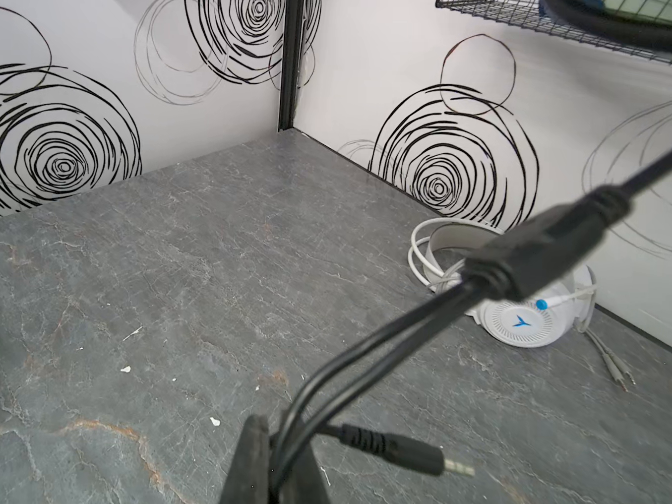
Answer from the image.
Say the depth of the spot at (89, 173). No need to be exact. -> Roughly 23 in.
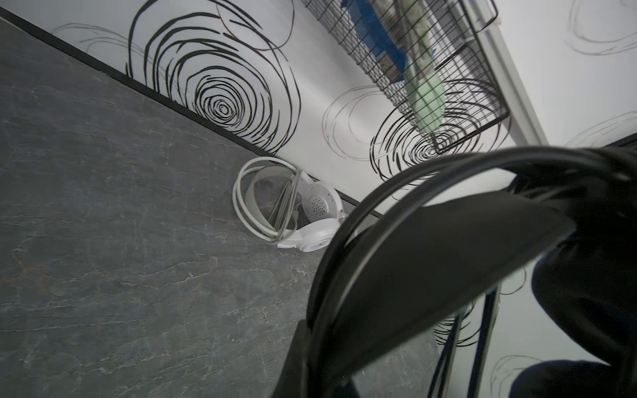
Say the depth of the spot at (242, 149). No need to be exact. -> Roughly 19 in.
